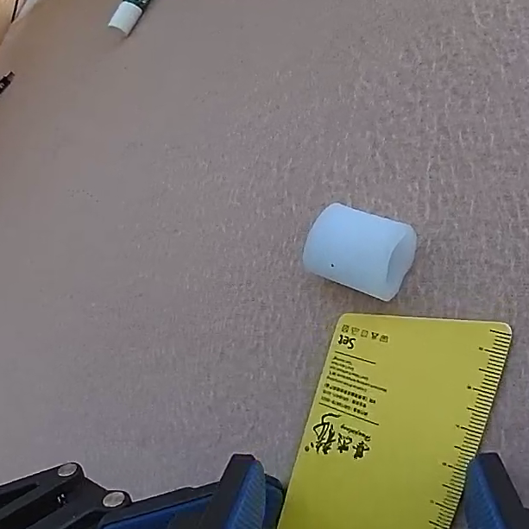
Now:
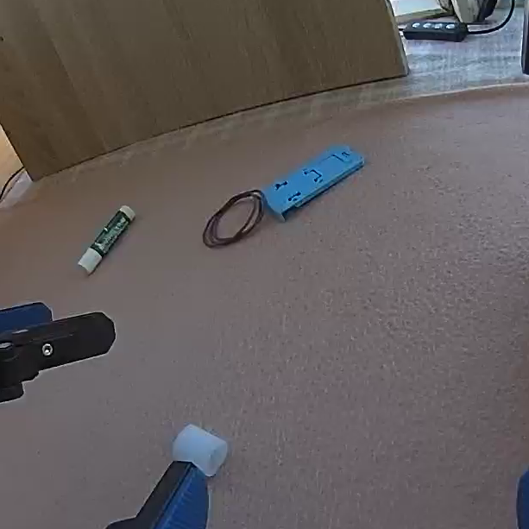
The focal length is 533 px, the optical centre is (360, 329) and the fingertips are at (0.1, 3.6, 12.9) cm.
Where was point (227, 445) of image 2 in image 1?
[412, 232]
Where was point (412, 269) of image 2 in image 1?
out of view
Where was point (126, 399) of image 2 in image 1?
[202, 182]
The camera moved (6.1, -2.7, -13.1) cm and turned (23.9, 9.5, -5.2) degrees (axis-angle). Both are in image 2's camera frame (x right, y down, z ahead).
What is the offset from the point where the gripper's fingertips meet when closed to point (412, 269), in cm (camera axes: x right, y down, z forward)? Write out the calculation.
Match in image 1: out of view, so can't triangulate
Depth by eye ≈ 30.4 cm
Right of the camera = (x - centre x) · depth / focal length = (412 - 360) · 30.4 / 533 = 3.0 cm
Down from the camera = (y - centre y) · depth / focal length = (269 - 329) · 30.4 / 533 = -3.4 cm
From the fingertips = (right, down, depth) - fingertips = (3.0, -3.4, 30.4) - (0.1, 3.6, 12.9) = (2.9, -7.0, 17.5) cm
Would the fingertips close on that exact spot? no
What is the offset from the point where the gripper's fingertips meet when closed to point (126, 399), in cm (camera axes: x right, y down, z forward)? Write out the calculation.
Match in image 1: (202, 182)
Lens distortion: too large to triangulate
Depth by eye ≈ 32.1 cm
Right of the camera ≈ -15.3 cm
Down from the camera ≈ 4.5 cm
From the fingertips = (right, down, depth) - fingertips = (-15.3, 4.5, 32.1) - (0.1, 3.6, 12.9) = (-15.4, 0.9, 19.2) cm
Would the fingertips close on that exact spot? no
